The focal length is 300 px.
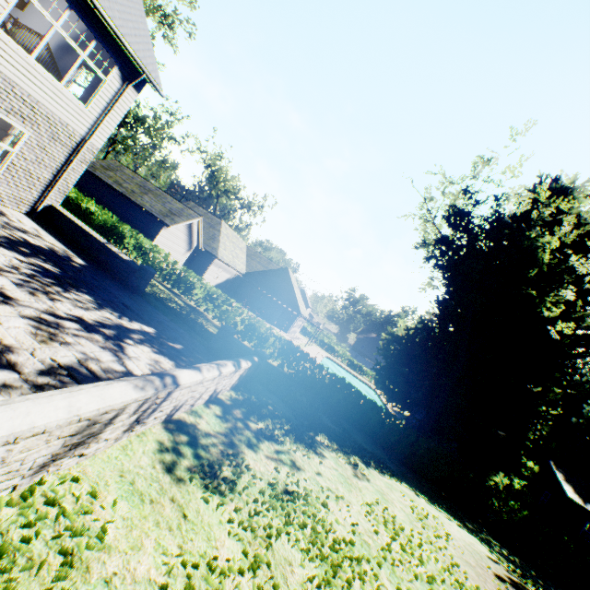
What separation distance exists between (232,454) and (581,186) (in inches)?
1251

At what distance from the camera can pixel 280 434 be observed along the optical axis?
7.22m

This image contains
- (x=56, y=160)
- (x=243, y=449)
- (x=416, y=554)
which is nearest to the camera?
(x=243, y=449)

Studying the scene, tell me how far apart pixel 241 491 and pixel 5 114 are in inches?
479

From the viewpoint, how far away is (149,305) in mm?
10008

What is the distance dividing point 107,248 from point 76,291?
3826 millimetres

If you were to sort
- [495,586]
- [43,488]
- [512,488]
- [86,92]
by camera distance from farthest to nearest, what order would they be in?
[512,488] → [86,92] → [495,586] → [43,488]

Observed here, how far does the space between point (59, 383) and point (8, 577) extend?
2.54 metres

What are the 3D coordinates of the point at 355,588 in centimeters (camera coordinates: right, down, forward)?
(86, 420, 421)

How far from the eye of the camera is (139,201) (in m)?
24.8

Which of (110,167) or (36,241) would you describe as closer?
(36,241)

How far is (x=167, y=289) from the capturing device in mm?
18500

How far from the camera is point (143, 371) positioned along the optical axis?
5.83 m

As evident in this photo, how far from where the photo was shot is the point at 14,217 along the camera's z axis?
961 cm

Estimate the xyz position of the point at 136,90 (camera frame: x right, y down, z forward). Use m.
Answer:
(-6.14, -7.93, 11.45)

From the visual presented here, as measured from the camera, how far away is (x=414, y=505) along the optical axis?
8.53 meters

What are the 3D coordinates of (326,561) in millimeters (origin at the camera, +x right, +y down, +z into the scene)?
(463, 3884, 4293)

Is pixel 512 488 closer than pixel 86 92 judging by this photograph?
No

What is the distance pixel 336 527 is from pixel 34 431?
491 centimetres

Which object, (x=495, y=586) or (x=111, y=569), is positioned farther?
(x=495, y=586)

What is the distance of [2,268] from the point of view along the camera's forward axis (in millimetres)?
6047

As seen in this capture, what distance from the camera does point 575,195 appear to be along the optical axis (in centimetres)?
2159

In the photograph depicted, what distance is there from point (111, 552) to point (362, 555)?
4.14 m
